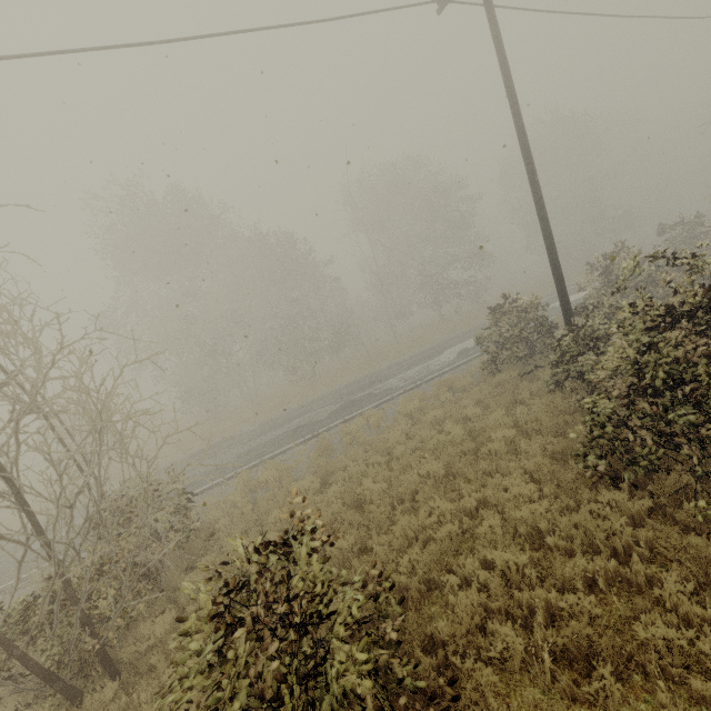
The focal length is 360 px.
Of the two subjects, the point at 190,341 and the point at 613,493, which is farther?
the point at 190,341

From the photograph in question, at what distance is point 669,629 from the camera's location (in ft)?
12.3

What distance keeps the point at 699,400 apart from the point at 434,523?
4922 mm

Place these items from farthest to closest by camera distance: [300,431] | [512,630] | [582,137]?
[582,137] → [300,431] → [512,630]

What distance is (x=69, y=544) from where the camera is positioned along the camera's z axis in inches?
229

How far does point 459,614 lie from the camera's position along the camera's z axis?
4996 millimetres

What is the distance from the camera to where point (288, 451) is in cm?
1470

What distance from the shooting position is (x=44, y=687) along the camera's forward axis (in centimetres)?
630

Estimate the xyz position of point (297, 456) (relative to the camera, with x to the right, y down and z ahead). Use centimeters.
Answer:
(-229, 394, 1394)

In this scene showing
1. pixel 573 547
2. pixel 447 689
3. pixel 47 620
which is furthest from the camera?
pixel 47 620

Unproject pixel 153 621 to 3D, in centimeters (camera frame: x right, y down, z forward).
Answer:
(-395, 522, 697)

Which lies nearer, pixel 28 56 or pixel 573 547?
pixel 573 547

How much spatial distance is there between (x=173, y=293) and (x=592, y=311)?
107ft

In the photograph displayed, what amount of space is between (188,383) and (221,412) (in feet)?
19.8

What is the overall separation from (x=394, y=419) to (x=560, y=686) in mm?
10225

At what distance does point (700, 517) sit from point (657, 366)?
2.19 metres

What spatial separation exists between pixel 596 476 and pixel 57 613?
9411 mm

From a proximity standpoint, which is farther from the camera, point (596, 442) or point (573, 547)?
point (596, 442)

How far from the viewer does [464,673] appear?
417cm

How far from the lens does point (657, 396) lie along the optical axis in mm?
6105

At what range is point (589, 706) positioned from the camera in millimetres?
3838

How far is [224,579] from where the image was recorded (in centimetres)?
437
